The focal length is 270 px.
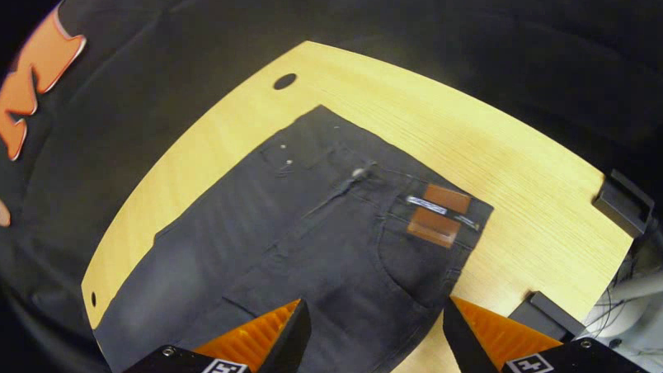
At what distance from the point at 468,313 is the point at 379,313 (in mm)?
117

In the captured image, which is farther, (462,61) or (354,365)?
(462,61)

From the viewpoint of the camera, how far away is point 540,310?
0.508 ft

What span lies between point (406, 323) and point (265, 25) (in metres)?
0.67

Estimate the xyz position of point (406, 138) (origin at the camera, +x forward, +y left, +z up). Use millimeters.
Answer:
(323, -95, 71)

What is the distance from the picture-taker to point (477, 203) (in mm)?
222

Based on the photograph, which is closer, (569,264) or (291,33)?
(569,264)

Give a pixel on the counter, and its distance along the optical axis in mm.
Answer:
(499, 162), 259 mm

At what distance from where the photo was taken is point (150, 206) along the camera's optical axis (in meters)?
0.49

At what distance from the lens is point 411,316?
199 mm

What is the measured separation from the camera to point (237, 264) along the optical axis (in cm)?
29.8

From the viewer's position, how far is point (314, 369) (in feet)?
0.64

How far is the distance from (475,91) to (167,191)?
0.97 meters

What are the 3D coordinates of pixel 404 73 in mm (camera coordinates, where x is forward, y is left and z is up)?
(406, -120, 225)

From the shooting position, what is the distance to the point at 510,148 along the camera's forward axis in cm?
26.2

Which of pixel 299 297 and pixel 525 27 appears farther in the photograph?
pixel 525 27

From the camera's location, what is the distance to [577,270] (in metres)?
0.16

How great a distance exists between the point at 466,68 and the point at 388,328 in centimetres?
88.4
